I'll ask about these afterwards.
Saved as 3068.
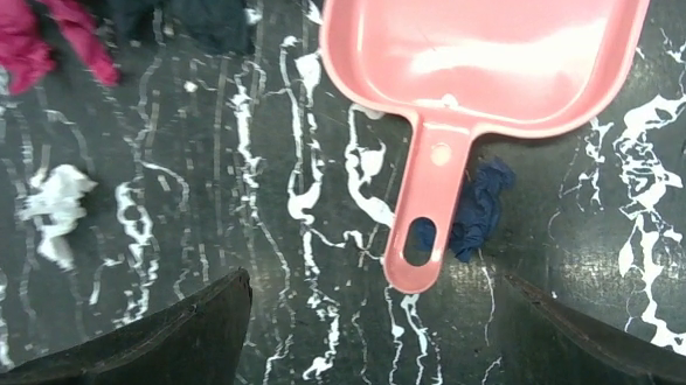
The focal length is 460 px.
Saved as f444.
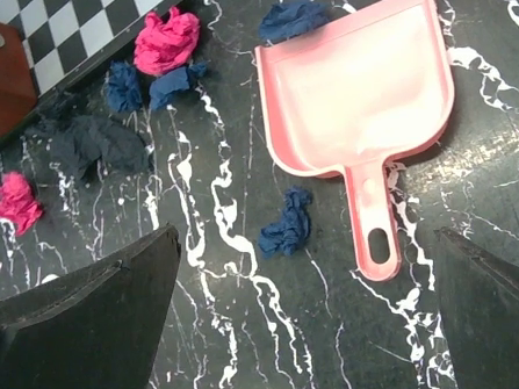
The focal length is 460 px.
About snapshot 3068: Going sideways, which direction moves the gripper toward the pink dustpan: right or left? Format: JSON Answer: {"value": "right"}
